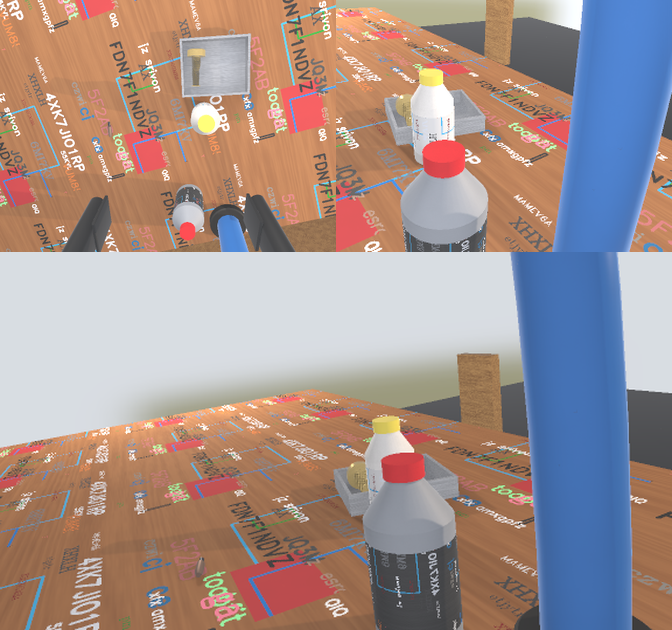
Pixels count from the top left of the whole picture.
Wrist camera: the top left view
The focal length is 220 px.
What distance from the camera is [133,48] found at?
19.59 inches

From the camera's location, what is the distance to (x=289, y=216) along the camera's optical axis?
52.3 cm

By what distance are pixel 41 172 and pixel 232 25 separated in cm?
58.3

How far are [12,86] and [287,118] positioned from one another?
648 mm

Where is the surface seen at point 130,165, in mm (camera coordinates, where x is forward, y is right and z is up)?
(550, -92, -98)

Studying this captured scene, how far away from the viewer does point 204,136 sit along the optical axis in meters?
0.513

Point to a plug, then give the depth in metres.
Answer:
[109, 129], 0.530 metres

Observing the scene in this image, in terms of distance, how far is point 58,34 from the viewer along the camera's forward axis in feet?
1.681

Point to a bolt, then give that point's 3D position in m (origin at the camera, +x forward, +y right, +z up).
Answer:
(195, 64), at (0.457, 0.059, 0.127)

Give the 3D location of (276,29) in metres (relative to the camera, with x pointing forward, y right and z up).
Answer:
(0.454, 0.225, 0.200)

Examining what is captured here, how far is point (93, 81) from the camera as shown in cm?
52.2

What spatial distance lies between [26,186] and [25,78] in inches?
10.97

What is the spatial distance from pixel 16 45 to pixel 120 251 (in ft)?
1.888

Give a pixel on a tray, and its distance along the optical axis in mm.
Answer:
(217, 65), 478 mm

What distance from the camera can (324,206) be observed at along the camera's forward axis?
50.8 centimetres

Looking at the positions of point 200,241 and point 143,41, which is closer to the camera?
point 143,41

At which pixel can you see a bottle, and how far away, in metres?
(205, 118), 0.380 metres

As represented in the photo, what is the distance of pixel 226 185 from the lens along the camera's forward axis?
0.529 meters

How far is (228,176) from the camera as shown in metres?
0.524
